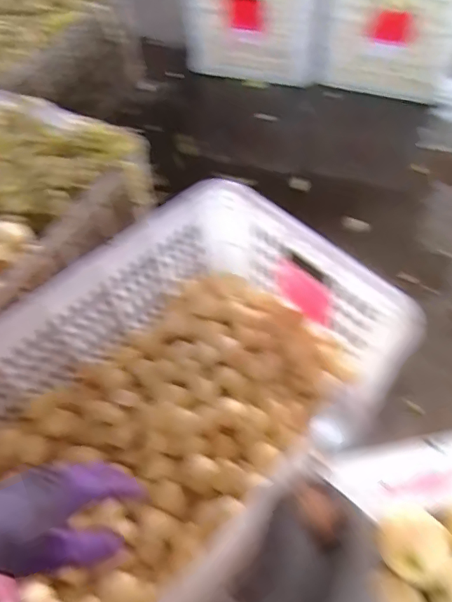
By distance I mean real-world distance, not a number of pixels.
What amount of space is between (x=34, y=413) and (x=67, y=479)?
0.26 metres

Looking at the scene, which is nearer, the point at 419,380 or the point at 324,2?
the point at 419,380

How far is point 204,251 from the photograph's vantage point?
761 millimetres

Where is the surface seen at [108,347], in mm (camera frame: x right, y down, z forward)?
(-174, 68, 762)

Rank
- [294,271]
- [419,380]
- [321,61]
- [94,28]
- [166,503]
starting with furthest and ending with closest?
[321,61], [94,28], [419,380], [294,271], [166,503]

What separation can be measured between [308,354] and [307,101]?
84.5 cm

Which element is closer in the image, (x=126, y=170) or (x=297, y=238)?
(x=297, y=238)

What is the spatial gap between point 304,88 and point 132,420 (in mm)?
1024

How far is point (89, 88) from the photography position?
1.12m

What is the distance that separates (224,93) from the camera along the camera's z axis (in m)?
1.32

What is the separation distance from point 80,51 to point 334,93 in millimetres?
642

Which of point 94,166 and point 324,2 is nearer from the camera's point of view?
point 94,166

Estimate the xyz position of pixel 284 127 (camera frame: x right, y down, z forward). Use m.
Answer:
(0.161, -0.478, 1.320)

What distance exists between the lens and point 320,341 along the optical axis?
2.420 ft

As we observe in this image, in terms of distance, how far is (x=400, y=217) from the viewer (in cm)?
103.7

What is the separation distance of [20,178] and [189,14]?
74.6 cm

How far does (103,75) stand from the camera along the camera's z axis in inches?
47.06

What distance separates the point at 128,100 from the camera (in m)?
1.23

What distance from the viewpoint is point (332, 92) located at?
126.9cm

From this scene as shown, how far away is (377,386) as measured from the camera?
0.64 meters

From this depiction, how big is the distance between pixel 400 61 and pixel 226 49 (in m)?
0.45

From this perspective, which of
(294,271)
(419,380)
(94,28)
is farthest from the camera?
(94,28)

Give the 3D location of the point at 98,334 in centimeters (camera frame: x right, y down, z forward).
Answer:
(-17.7, 4.6, 71.2)
